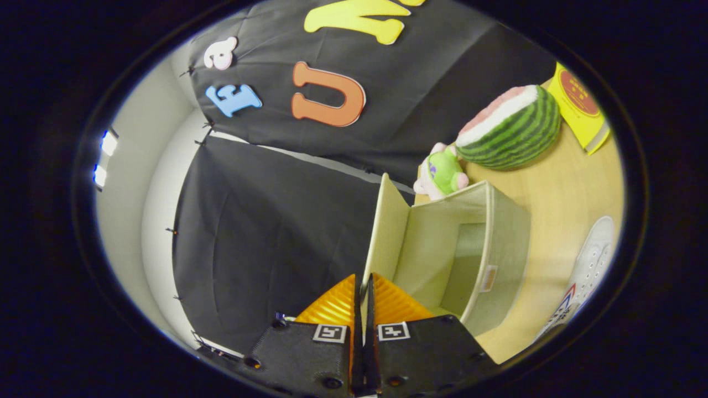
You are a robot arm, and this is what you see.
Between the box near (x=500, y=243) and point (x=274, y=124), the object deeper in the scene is point (x=274, y=124).
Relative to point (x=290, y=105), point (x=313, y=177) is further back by 0.303 meters.
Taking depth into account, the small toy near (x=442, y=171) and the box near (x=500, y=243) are 0.294 meters apart.
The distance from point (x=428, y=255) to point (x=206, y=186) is 1.240 meters.
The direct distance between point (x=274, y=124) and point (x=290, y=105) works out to 0.215 meters.
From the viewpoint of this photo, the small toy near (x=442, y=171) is 0.426 meters away.
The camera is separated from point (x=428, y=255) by 0.359 meters.
